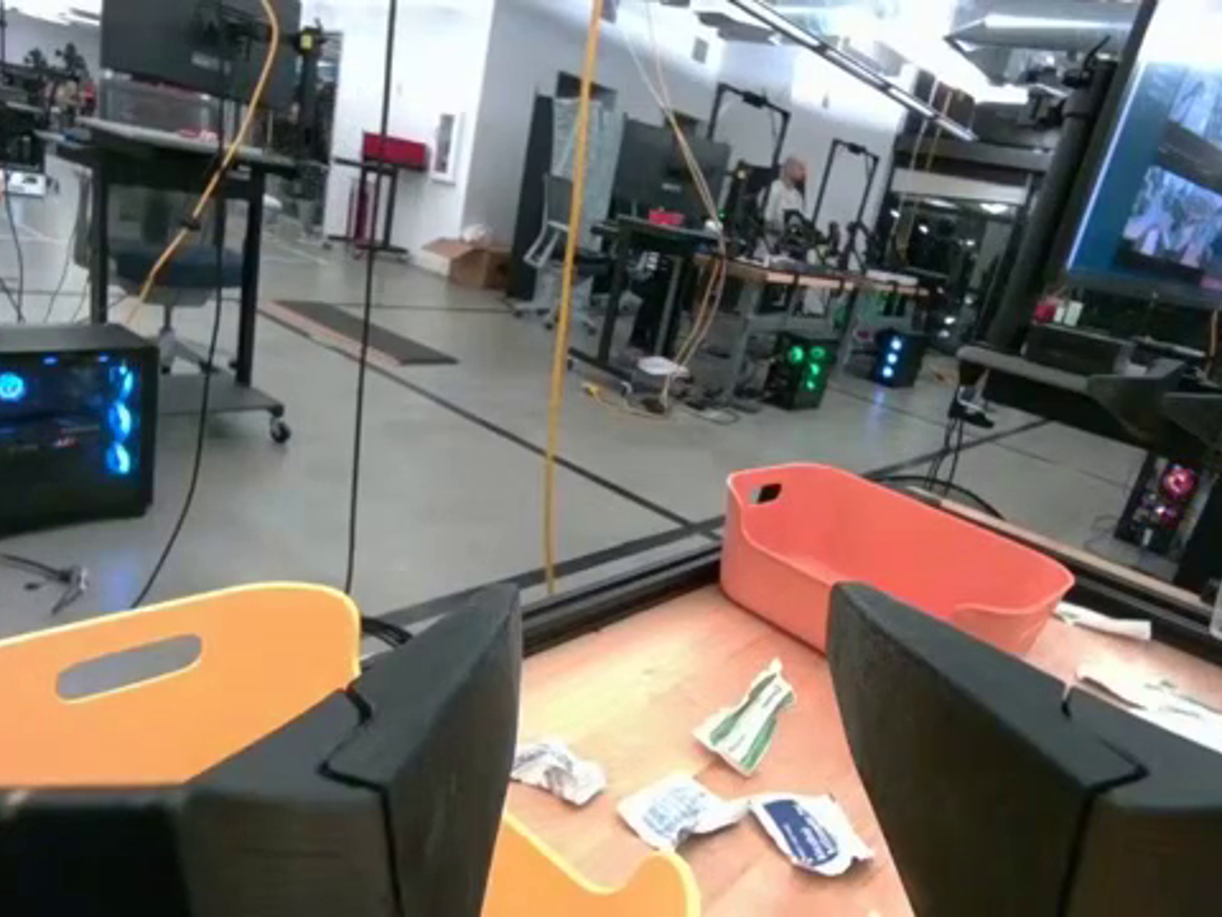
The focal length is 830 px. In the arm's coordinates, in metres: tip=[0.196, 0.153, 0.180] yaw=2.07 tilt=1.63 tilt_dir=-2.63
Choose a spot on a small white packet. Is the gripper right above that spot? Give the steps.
Small white packet: pixel (675, 811)
Spot straight below the gripper: below the picture
Gap right in the picture ~ 0.058 m
Gap up in the picture ~ 0.197 m
Picture right, in the arm's axes = (cos(yaw), sin(yaw)) = (cos(2.07), sin(2.07)) = (-0.479, 0.878)
Picture up, in the arm's axes = (-sin(yaw), cos(yaw)) = (-0.878, -0.479)
Move = gap right * picture right + gap up * picture up = 0.058 * (-0.479, 0.878) + 0.197 * (-0.878, -0.479) = (-0.201, -0.043) m
Target = tip + move = (0.196, 0.153) + (-0.201, -0.043) = (-0.005, 0.110) m
Length of the move = sqrt((-0.201)**2 + (-0.043)**2) = 0.206 m
Lined up (within 0.02 m)? 0.206 >= 0.02, so no
